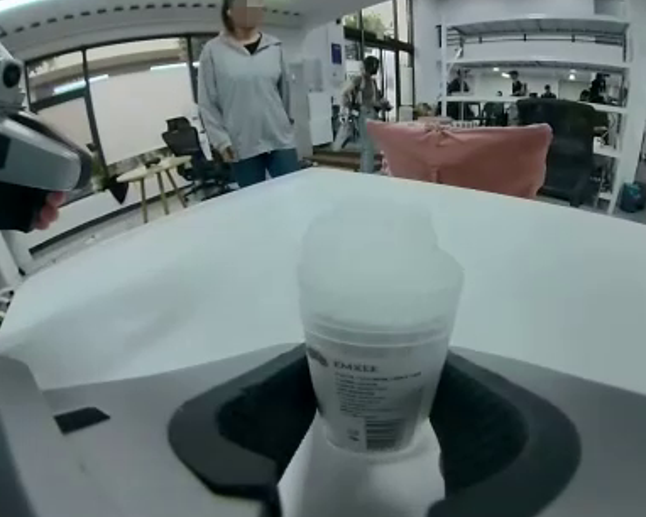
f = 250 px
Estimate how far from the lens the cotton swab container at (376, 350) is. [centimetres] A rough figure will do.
~7 cm

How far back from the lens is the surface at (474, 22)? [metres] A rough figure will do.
~1.67 m

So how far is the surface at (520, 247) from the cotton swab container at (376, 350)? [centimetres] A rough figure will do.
~21 cm

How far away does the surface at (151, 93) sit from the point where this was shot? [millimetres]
~3435 mm

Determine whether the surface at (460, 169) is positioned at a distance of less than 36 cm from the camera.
No

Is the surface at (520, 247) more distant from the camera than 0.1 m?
Yes

